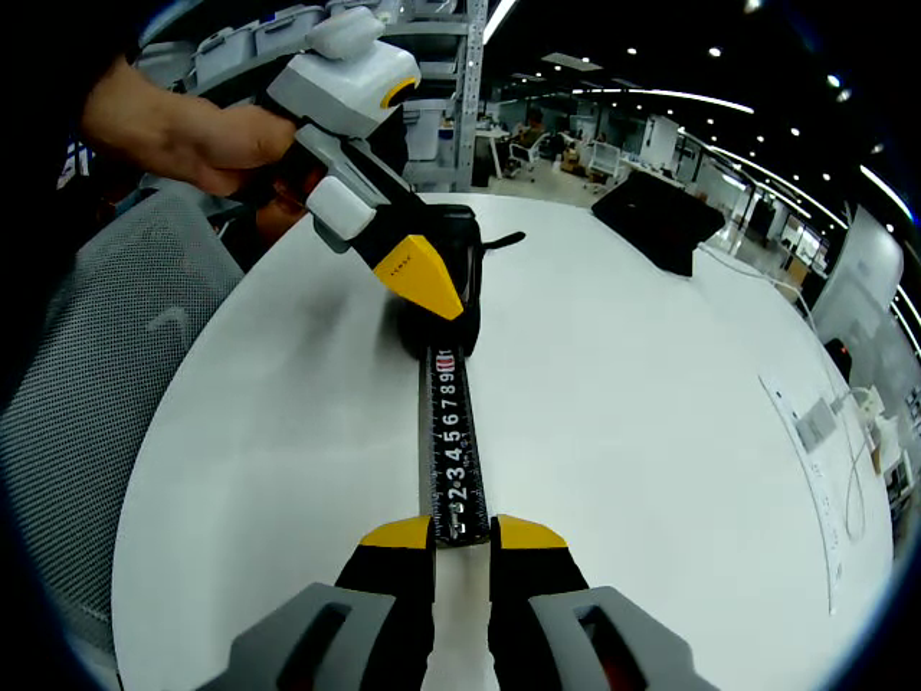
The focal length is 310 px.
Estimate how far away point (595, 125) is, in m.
3.768
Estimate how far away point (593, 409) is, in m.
0.186
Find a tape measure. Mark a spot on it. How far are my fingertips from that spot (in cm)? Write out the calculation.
Where the fingertips would meet: at (473, 506), depth ≈ 12.5 cm
Tape measure: at (458, 497), depth ≈ 11.6 cm
Ahead = object depth − fingertip depth = 11.6 − 12.5 = -0.9 cm
Right of the fingertips ≈ -0.6 cm
Down from the fingertips ≈ -0.9 cm
Total distance = √(ahead² + right² + down²) = √((-0.9)² + (-0.6)² + (-0.9)²) = 1.4 cm
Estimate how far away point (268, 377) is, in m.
0.183
